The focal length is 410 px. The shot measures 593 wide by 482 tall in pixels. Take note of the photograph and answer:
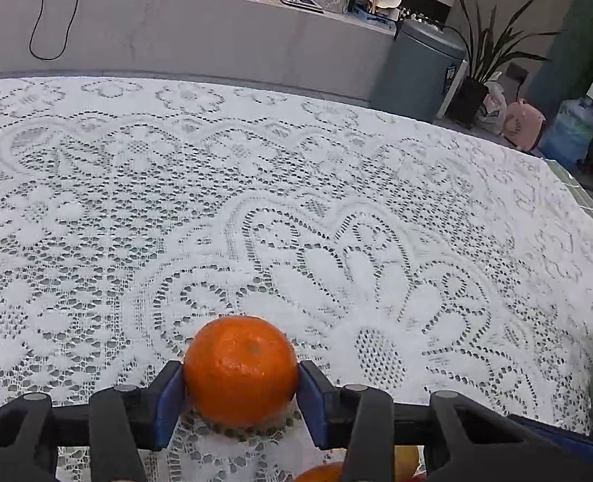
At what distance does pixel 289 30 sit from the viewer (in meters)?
1.322

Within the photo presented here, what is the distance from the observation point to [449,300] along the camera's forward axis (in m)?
0.254

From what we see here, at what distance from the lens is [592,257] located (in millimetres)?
389

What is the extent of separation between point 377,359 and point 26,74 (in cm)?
146.7

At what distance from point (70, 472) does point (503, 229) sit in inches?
14.59

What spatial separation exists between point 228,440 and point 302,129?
0.901 ft

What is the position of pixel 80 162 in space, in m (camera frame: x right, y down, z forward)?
(-0.141, -0.055, 0.245)

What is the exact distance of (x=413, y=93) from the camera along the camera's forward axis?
1379 millimetres

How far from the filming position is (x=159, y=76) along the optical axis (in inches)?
51.33

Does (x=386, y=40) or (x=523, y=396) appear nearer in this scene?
(x=523, y=396)

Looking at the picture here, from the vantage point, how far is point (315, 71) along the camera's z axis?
1.462 meters

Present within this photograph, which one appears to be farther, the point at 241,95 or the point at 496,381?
the point at 241,95

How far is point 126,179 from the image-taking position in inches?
9.62

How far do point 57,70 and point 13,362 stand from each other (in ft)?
4.528

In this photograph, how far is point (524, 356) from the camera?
0.238 m

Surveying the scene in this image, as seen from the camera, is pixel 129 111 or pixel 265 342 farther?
pixel 129 111

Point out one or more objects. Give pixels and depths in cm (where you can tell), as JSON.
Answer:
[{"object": "small orange", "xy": [241, 370], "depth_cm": 12.9}, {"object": "white lace cloth", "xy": [76, 213]}]

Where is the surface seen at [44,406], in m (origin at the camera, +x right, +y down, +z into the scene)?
(-0.059, 0.038, 0.078)
